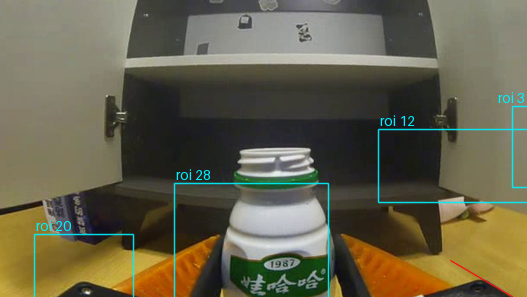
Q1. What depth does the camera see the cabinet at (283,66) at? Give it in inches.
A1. 13.7 inches.

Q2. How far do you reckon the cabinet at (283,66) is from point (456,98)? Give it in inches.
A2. 9.1 inches.

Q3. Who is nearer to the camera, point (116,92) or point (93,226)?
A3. Point (116,92).

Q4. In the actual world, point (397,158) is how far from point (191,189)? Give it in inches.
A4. 15.4 inches.

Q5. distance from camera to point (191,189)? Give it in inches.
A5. 15.5 inches.

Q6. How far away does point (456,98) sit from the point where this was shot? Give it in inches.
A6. 11.0 inches.

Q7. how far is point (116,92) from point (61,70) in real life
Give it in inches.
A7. 4.3 inches.

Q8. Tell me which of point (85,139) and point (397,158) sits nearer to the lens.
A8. Point (85,139).

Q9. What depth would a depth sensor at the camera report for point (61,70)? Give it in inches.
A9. 9.2 inches.

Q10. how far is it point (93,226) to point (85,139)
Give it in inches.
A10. 9.0 inches.

